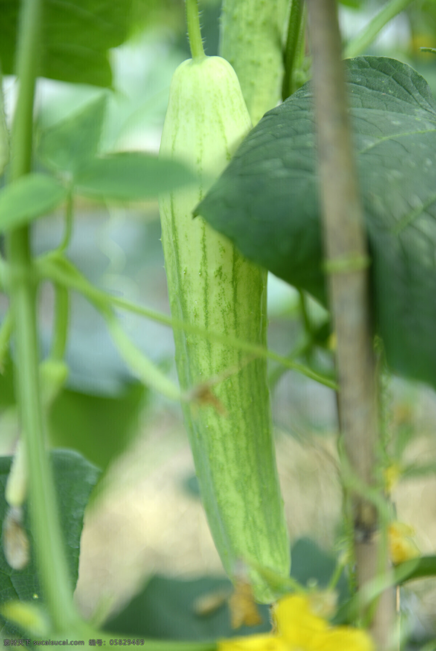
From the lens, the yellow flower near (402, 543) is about 18.7 inches away.
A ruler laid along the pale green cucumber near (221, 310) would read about 10.5 inches.
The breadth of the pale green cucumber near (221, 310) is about 1.7 inches.
